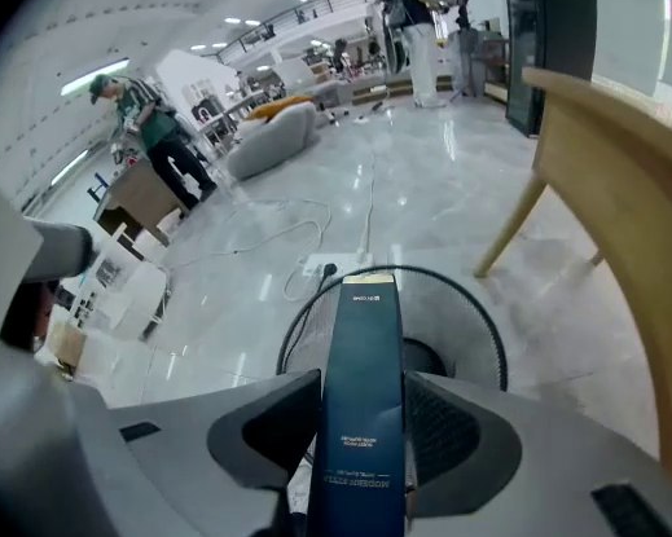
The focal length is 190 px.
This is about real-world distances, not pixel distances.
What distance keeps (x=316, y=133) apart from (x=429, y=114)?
42.70 inches

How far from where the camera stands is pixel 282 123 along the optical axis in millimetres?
1254

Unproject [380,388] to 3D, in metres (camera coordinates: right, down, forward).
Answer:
(0.021, 0.063, 0.089)

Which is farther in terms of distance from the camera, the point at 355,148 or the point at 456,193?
the point at 355,148

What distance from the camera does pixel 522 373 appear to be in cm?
26.0

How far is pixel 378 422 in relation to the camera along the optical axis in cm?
7.6

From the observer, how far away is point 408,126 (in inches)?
47.48

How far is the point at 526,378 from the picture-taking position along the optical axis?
25.0cm

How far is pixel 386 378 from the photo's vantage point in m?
0.092

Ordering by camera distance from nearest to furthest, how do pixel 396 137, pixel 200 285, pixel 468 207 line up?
pixel 468 207 < pixel 200 285 < pixel 396 137

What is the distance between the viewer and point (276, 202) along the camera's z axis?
1.074 m

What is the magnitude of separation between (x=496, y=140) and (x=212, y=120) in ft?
14.799

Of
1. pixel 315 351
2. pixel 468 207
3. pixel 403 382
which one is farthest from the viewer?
pixel 468 207

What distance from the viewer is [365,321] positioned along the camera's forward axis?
0.374 ft

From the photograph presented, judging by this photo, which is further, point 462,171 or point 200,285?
point 200,285

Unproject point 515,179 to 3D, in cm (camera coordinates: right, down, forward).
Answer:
(71.9, -38.4, 56.0)

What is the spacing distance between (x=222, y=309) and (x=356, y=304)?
76.1 cm

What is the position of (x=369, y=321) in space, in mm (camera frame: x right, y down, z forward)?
(20, 32, 113)

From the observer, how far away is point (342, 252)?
2.120 ft

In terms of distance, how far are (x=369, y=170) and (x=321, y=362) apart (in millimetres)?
904

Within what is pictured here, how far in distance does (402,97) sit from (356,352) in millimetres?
3077

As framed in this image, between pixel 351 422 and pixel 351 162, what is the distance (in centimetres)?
120.7
